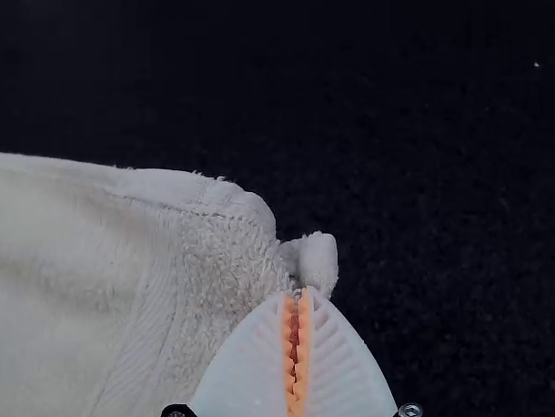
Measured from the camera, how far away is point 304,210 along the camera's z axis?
19.8cm

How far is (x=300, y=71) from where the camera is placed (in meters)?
0.248

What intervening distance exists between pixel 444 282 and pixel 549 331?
0.143ft

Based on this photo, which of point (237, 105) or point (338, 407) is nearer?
point (338, 407)

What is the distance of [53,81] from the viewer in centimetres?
32.8

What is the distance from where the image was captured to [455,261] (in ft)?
0.551

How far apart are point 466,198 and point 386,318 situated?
0.187 feet

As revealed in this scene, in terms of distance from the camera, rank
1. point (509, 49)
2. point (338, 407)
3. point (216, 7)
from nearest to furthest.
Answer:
point (338, 407) < point (509, 49) < point (216, 7)

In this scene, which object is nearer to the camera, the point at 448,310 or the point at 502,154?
the point at 448,310

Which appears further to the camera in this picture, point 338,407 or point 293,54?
point 293,54

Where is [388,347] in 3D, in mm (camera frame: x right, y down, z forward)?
(36, 46, 158)

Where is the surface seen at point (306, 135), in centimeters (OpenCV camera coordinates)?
(1.3, -3.2, 22.1)

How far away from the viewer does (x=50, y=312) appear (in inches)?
5.42

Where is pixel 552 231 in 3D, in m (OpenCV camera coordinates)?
(0.102, 0.008, 0.162)

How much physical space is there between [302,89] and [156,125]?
7.9 cm

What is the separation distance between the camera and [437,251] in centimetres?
17.2

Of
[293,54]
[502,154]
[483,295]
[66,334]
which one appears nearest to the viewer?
[66,334]

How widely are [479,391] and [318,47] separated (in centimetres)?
19.0

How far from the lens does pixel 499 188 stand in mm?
179

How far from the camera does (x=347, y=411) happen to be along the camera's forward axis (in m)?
0.070

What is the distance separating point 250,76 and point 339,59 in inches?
1.87

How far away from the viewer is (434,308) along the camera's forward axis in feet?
0.528

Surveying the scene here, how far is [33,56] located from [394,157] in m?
0.335
